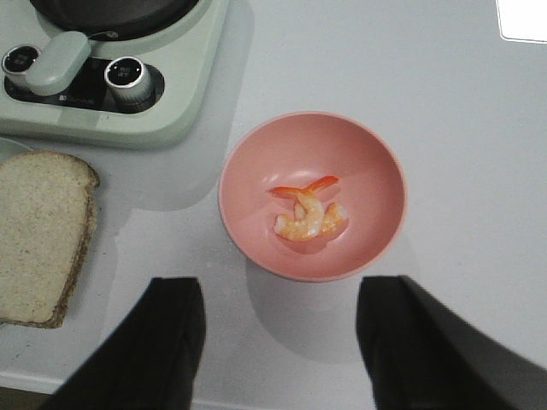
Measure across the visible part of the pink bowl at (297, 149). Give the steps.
Real span ≈ 13.2 cm
Opposite edges: (219, 196), (405, 196)
Apparent span = 405 - 219 = 186 px
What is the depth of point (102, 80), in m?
0.350
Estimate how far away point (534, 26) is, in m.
0.435
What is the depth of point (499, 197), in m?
0.357
